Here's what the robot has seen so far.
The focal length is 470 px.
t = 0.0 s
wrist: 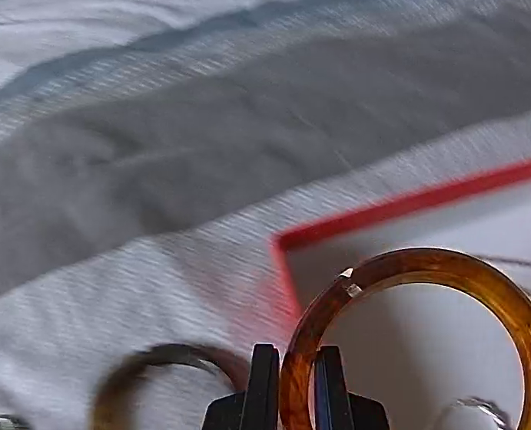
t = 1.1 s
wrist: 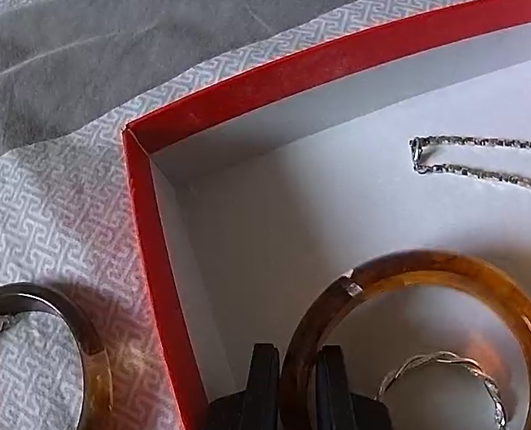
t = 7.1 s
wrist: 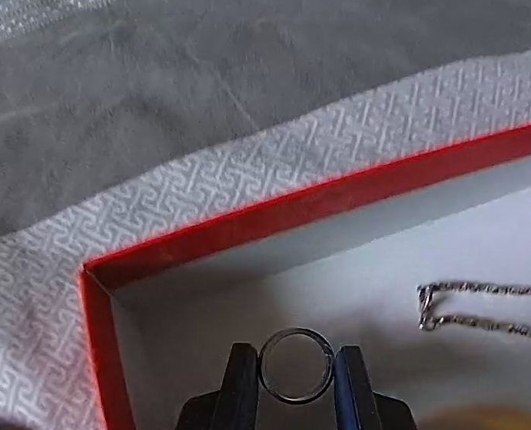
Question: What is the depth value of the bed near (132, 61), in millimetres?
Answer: 213

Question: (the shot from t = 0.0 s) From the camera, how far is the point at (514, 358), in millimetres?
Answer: 199

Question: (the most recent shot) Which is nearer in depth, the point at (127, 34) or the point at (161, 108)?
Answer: point at (161, 108)

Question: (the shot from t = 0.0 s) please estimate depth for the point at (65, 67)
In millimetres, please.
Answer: 404

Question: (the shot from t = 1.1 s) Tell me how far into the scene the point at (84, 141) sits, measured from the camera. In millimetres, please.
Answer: 185

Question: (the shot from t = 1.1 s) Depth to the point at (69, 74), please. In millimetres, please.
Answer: 212

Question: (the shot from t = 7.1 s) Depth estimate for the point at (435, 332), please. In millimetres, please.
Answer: 135

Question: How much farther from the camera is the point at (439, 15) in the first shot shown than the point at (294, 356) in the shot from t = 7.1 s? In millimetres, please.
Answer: 279

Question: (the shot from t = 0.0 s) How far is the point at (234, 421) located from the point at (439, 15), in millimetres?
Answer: 437

